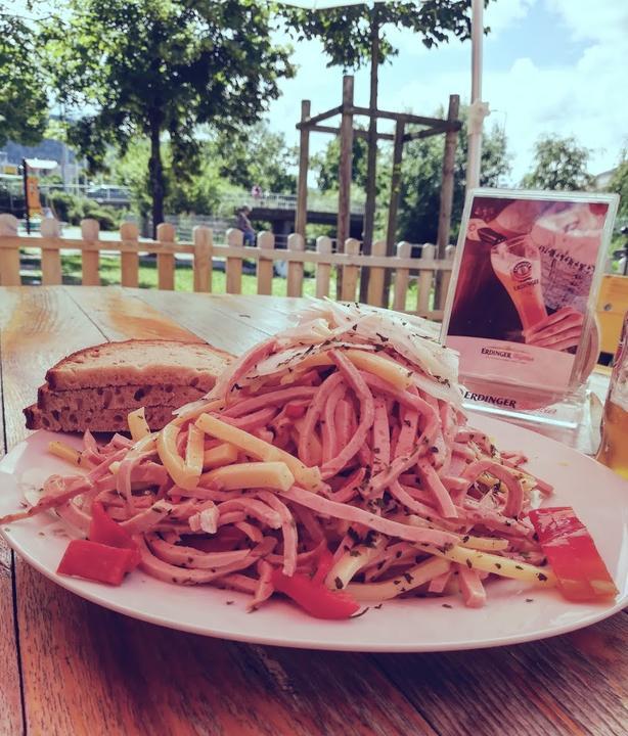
A grasp on the red bell pepper slice at (572,554) requires a jaw opening of about 2.1 cm.
The longest visible dimension of the menu card holder is 14.7 cm.
The slice of bread at (140,365) lies at a distance from the red bell pepper slice at (572,554) of about 29.2 cm.
